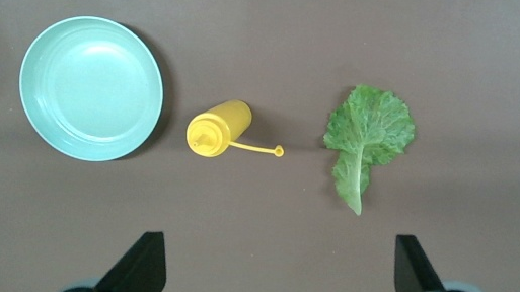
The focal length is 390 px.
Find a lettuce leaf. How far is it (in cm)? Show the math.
Location: (368, 137)
Opposite edges: (333, 181), (394, 95)
Apparent span = √((394 - 333)² + (181 - 95)²) = 105 px
True span ≈ 14.6 cm
Depth = focal length × true span / apparent span = 390 × 14.6 / 105 = 54.2 cm
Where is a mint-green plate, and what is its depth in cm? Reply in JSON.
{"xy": [90, 87], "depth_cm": 55.0}
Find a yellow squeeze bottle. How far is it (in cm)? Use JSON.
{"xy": [218, 129], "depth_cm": 40.7}
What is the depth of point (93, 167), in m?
0.572
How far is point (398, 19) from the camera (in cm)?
53.6
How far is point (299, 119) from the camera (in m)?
0.557
